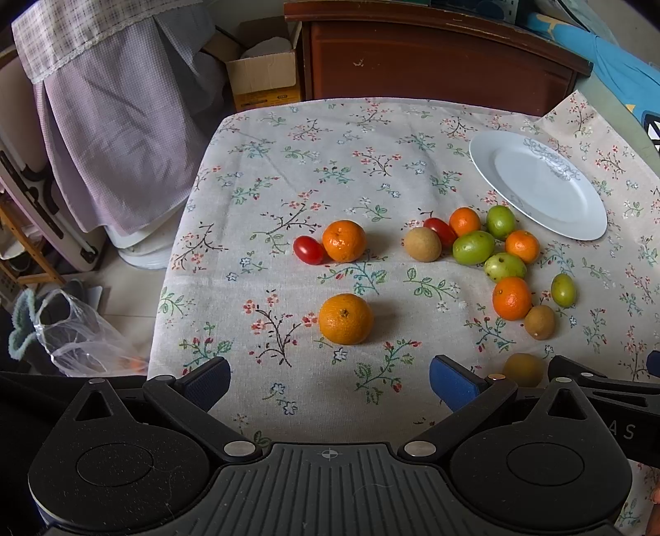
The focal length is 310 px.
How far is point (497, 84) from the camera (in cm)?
35.5
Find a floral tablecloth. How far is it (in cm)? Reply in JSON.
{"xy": [289, 173], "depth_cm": 31.2}
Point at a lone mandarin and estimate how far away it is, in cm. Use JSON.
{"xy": [345, 318], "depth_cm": 18.8}
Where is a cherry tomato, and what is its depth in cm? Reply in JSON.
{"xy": [308, 250], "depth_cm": 23.4}
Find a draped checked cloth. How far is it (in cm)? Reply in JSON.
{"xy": [116, 116], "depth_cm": 36.4}
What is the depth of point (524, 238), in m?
0.22
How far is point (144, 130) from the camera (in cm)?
41.5
